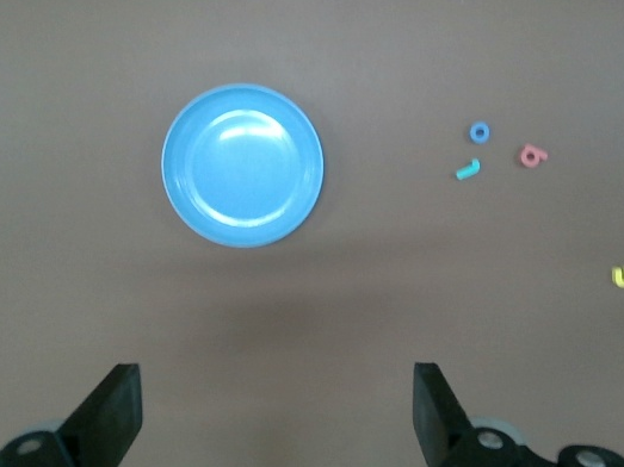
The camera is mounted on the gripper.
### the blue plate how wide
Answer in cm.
19.6

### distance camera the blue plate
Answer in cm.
58.4

